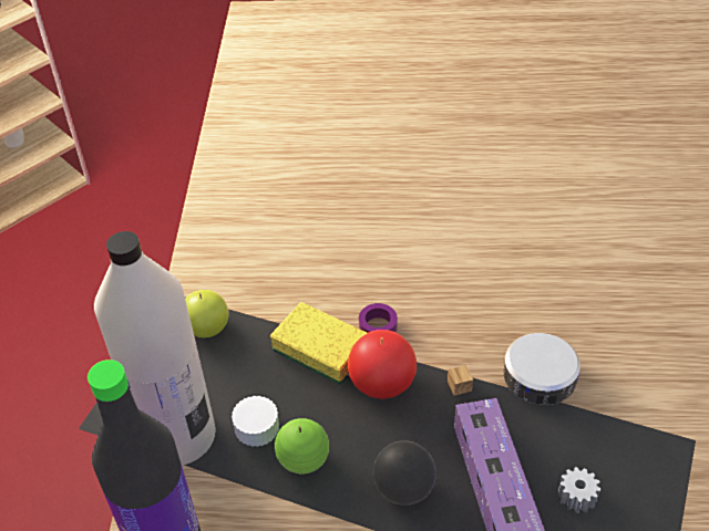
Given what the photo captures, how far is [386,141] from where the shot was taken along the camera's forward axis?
1450mm

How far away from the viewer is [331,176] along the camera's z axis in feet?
4.583

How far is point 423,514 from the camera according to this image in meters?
1.009

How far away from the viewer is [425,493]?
38.94 inches

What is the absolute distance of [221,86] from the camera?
1.565m

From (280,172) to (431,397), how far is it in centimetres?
46.1

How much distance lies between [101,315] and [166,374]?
9.3 cm

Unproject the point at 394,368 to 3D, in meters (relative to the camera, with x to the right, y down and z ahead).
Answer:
(0.045, 0.116, 1.067)

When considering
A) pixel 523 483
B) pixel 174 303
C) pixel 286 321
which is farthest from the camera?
pixel 286 321

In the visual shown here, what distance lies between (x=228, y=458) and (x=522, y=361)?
0.354 m

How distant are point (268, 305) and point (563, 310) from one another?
0.373 m

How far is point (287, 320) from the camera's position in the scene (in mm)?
1165

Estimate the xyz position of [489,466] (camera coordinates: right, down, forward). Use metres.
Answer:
(0.140, 0.210, 0.998)

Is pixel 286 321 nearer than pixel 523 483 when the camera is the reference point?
No

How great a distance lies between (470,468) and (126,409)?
40.8 centimetres

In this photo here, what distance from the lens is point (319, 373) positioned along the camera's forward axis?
1.139 meters

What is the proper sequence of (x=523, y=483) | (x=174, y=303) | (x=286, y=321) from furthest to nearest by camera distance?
(x=286, y=321)
(x=523, y=483)
(x=174, y=303)

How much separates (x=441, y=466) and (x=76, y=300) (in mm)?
1527

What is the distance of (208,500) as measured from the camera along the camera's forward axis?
1.027 meters

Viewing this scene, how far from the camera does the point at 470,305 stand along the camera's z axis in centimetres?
121.3

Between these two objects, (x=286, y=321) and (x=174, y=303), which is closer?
(x=174, y=303)

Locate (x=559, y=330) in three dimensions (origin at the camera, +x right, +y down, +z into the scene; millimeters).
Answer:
(253, 80, 1181)
